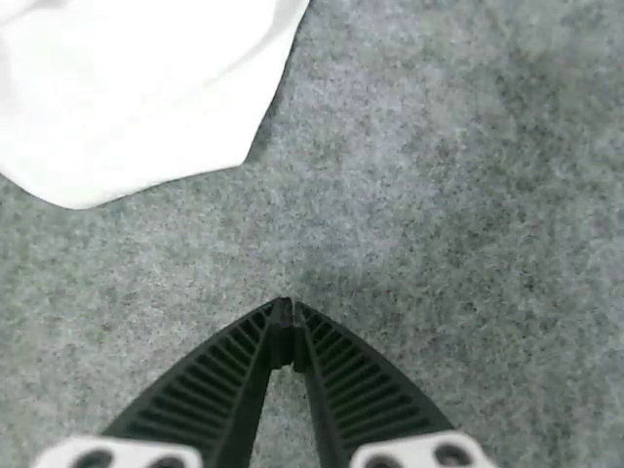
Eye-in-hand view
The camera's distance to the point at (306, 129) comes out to 15.3 cm.
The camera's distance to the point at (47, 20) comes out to 15.4 cm.
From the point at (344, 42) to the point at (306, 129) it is 3.3 cm.
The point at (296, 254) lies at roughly 15.0 cm from the camera.
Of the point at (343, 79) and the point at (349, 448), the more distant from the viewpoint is the point at (343, 79).
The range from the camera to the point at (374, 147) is 15.2 cm.
